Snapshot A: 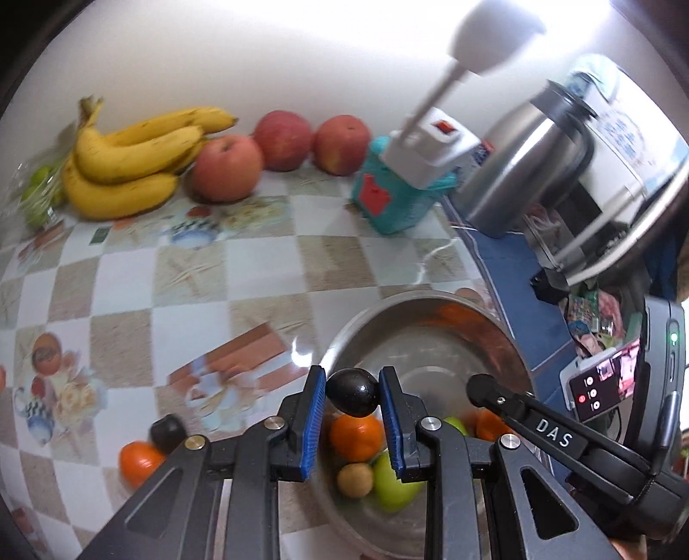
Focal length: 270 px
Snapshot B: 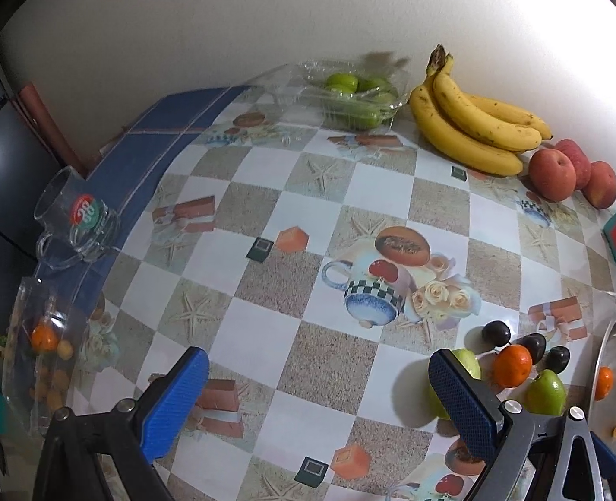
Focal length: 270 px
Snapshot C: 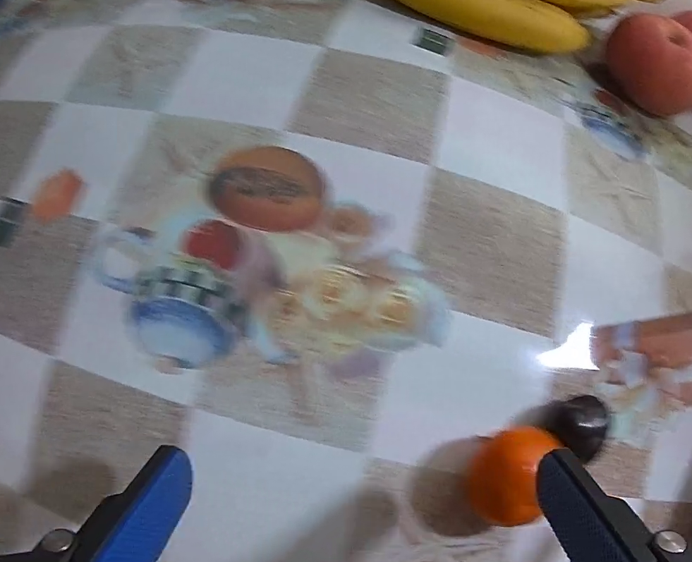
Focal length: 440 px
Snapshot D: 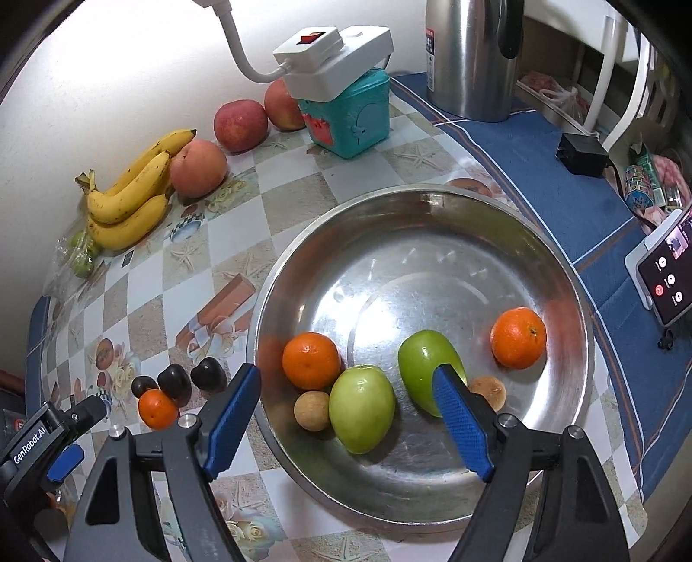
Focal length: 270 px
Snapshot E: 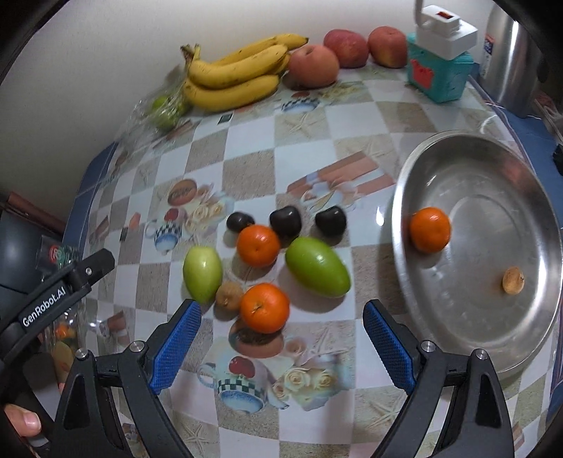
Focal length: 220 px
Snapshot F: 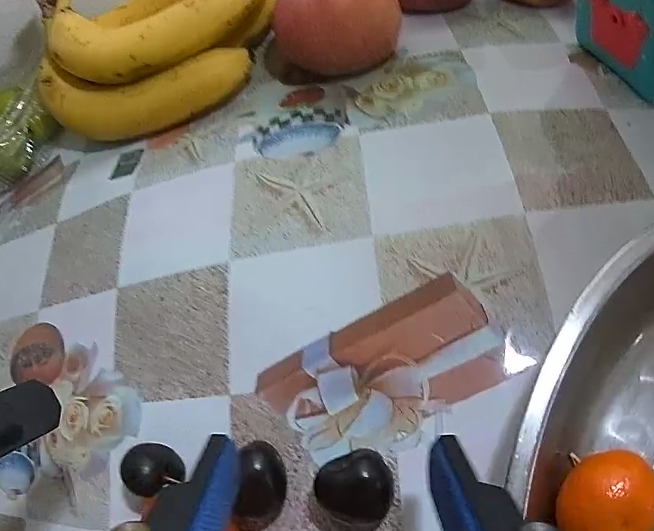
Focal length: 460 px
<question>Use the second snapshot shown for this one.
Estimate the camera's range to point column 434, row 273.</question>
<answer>21.6 centimeters.</answer>
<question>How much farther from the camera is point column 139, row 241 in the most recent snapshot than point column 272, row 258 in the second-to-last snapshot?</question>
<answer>5.2 centimeters.</answer>
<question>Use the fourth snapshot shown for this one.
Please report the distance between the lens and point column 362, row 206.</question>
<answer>18.3 centimeters.</answer>
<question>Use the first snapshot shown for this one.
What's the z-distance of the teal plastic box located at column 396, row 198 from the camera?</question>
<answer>23.4 centimeters.</answer>
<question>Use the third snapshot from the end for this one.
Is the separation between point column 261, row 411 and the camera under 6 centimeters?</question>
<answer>No.</answer>
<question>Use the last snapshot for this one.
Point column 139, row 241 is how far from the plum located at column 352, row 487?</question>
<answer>16.6 centimeters.</answer>
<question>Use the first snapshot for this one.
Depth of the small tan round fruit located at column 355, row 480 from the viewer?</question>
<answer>14.2 centimeters.</answer>
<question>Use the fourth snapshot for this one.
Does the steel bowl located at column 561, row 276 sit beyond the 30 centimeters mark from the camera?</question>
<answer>No.</answer>
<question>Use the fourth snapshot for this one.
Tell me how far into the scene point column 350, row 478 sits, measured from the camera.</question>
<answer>13.5 centimeters.</answer>
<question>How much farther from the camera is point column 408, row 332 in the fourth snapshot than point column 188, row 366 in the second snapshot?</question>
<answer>8.9 centimeters.</answer>
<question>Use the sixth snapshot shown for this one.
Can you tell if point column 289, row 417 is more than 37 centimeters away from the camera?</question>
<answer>No.</answer>
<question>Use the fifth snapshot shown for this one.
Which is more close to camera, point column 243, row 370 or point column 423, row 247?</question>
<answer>Point column 423, row 247.</answer>
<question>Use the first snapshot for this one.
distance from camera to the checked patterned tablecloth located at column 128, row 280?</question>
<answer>16.5 centimeters.</answer>
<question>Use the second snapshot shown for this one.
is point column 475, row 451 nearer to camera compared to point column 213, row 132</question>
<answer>Yes.</answer>
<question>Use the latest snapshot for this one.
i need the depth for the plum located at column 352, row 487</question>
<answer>13.2 centimeters.</answer>
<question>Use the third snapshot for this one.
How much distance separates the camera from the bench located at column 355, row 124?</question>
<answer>18.6 centimeters.</answer>
